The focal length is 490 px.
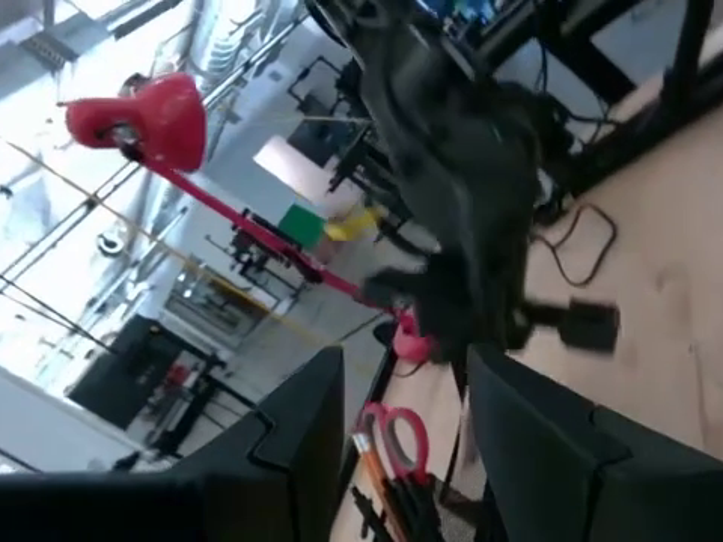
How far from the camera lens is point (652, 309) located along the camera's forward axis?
0.424 meters

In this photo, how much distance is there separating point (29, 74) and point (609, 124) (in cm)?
342.7

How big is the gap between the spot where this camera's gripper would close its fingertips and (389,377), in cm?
72.1

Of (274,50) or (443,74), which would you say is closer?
(443,74)

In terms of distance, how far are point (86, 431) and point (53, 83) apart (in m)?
2.386

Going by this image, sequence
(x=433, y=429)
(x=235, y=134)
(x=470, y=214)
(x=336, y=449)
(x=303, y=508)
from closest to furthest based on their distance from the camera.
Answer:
(x=303, y=508) → (x=336, y=449) → (x=470, y=214) → (x=433, y=429) → (x=235, y=134)

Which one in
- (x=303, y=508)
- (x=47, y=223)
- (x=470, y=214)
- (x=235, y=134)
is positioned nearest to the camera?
(x=303, y=508)

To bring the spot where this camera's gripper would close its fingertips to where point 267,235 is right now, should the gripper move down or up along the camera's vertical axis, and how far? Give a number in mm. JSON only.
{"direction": "up", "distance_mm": 62}

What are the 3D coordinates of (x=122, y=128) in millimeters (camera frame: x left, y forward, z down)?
(255, 517, -152)

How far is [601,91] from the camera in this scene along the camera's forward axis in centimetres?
103.1

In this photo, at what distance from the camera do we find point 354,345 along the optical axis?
4.221 m

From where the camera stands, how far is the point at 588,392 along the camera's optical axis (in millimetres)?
426

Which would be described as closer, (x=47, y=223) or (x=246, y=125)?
(x=47, y=223)

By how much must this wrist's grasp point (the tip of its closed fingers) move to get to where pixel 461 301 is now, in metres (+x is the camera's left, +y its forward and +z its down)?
(-0.049, 0.176, -0.002)

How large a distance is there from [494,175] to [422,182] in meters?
0.040

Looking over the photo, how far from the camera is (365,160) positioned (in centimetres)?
473.7

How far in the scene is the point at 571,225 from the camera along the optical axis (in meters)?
0.622

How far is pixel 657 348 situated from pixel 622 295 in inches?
3.29

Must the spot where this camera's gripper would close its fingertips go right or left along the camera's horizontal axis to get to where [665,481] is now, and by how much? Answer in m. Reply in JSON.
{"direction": "right", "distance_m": 0.021}

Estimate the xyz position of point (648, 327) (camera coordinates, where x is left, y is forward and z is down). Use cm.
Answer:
(-24.4, 41.3, 4.8)

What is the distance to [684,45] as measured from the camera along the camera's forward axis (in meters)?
0.503

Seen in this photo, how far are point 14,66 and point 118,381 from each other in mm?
2002

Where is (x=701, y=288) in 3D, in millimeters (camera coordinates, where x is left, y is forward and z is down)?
(-275, 394, 14)

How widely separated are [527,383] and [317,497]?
4.0cm

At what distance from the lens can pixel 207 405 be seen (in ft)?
10.005

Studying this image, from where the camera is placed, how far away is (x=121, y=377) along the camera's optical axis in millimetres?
2723

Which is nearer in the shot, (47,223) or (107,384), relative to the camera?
(107,384)
